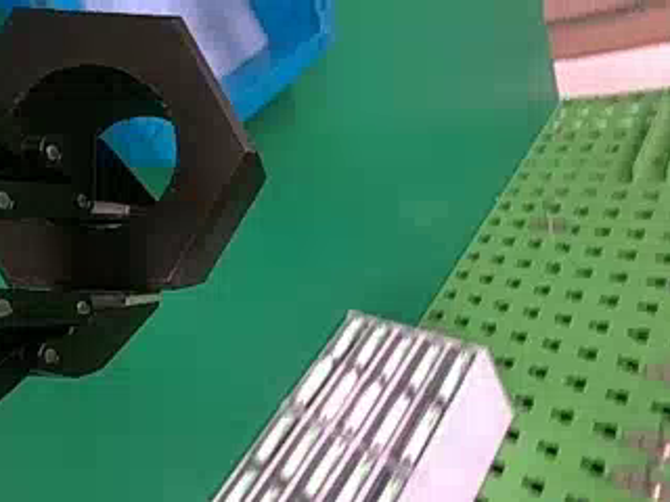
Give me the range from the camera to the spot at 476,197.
Its depth is about 89.1cm.
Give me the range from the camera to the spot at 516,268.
Its depth is about 79.0cm.
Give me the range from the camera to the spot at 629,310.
Its depth is about 63.7cm.
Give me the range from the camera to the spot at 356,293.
Its depth is about 68.2cm.
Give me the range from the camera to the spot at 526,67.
Its depth is about 97.1cm.
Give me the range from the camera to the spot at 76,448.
Its depth is about 43.3cm.
